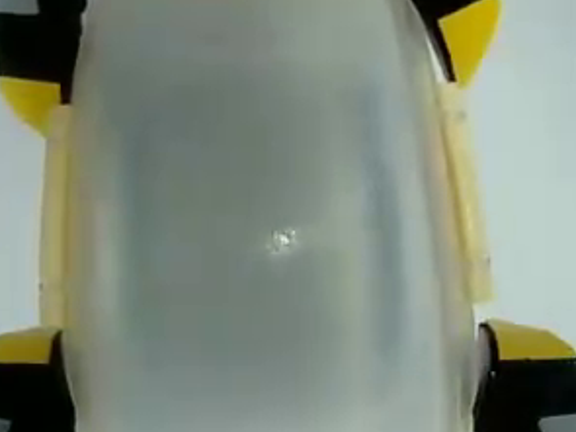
How far is the spot at pixel [498, 331] away from the spot at pixel [6, 280], in mm? -> 201
The spot at pixel [159, 391] and the spot at pixel [489, 214]: distance, in mm? -> 158
Range to the spot at pixel [498, 331], in mm? -> 107
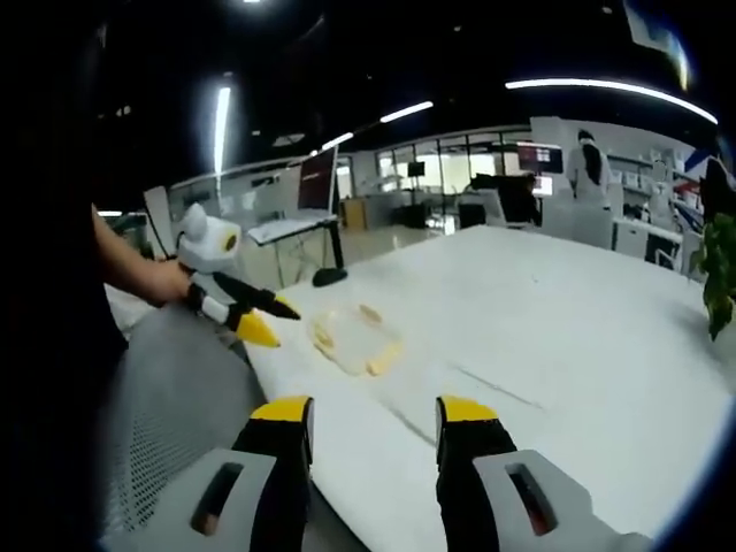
How far is the container near [352, 337] away from the spot at pixel [466, 366], in mm? -> 193
The spot at pixel [322, 481] and the spot at pixel [427, 411]: distance, in mm? -> 142
Range to the container near [352, 337], in mm? -> 405
